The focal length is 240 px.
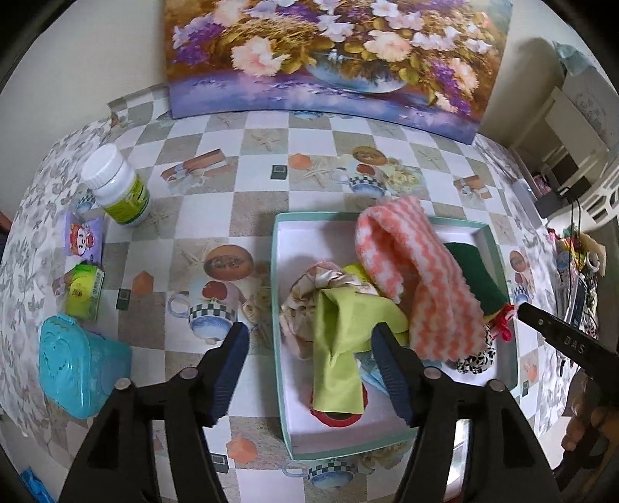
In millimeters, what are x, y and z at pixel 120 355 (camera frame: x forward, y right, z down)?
(176, -195, 92)

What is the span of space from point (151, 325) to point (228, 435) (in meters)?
0.138

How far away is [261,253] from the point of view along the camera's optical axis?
247 millimetres

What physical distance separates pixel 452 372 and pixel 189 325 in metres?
0.293

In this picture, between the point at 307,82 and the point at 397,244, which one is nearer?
the point at 397,244

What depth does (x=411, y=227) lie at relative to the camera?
0.191m

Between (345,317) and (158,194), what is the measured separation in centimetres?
27.6

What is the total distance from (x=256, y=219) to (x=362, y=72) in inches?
11.68

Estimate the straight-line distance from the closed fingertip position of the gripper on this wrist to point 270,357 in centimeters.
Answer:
10.3

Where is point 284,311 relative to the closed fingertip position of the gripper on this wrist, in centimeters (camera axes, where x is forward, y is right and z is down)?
(7.6, -2.1, 0.5)

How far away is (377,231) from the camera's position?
209 millimetres

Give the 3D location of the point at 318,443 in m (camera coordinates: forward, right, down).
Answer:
(0.183, 0.009, 0.172)

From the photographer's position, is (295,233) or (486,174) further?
(486,174)

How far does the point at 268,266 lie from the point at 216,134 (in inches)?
9.17

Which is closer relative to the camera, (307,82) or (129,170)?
(129,170)

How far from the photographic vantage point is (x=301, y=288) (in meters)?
0.206

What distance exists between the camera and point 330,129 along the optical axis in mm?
326

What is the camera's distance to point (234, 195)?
0.267 metres

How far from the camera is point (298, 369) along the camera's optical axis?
208mm

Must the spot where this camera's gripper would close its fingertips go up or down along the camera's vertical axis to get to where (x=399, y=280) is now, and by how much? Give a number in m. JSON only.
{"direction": "up", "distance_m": 0.022}

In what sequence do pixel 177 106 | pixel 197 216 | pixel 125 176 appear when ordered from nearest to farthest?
pixel 125 176 < pixel 197 216 < pixel 177 106

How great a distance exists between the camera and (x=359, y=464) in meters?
0.179

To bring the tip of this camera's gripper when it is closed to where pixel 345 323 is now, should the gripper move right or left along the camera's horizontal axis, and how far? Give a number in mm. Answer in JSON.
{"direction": "right", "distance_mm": 27}

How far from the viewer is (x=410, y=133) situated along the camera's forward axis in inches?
13.83

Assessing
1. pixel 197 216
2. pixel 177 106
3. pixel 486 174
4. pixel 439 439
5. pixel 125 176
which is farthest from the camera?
pixel 486 174

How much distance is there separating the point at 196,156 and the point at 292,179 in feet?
0.483

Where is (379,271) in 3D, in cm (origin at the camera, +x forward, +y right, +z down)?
(20.5, 6.3, 0.5)
